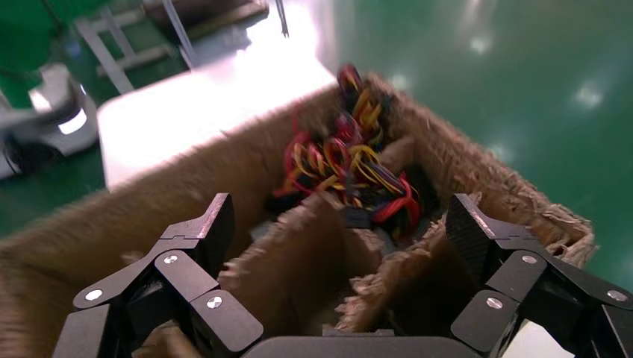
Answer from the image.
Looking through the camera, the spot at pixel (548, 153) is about 146.7cm away.
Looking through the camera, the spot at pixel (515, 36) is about 208.2cm away.
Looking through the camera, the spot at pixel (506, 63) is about 193.2cm away.
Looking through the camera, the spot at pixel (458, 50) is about 206.7cm away.
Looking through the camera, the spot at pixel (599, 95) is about 167.8cm away.
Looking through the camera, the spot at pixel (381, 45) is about 221.8cm away.
